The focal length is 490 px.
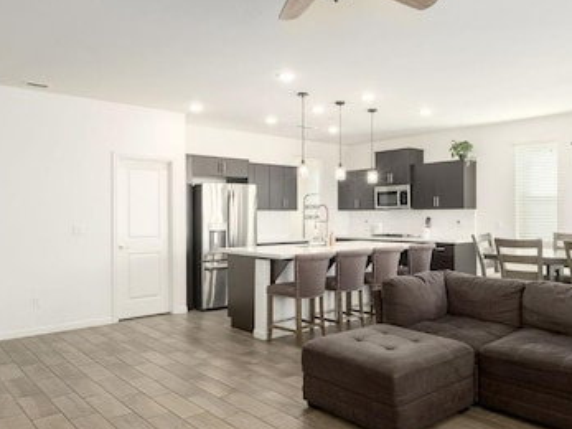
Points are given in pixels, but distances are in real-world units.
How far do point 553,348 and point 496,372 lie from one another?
0.38 m

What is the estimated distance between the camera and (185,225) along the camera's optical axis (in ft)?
21.9

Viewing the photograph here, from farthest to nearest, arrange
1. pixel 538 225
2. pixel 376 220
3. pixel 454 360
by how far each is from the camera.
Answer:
pixel 376 220, pixel 538 225, pixel 454 360

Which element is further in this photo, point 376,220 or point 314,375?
point 376,220

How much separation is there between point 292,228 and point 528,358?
5.94m

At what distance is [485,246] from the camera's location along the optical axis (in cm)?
615

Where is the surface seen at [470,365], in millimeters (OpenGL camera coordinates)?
(1215, -991, -3070)

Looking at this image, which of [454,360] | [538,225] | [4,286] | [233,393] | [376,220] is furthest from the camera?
[376,220]

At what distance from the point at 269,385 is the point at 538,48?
3444 mm

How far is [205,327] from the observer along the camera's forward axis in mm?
5682

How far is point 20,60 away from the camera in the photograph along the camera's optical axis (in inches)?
176

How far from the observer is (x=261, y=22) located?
11.5 ft

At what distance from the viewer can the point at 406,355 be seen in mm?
2843

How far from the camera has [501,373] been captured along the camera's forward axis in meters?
2.98

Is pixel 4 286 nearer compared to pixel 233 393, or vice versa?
pixel 233 393

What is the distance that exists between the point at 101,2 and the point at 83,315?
3.78 m

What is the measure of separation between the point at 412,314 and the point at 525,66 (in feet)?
8.32

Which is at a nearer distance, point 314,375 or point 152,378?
point 314,375

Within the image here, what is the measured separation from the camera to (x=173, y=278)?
6525 mm

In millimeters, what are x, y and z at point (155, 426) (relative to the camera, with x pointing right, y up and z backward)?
(-794, -1316, -3063)

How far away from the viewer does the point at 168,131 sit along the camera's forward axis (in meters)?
6.51

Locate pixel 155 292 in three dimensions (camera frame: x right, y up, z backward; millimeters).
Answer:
(-1655, -1022, -6440)

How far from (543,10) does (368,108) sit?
2999mm
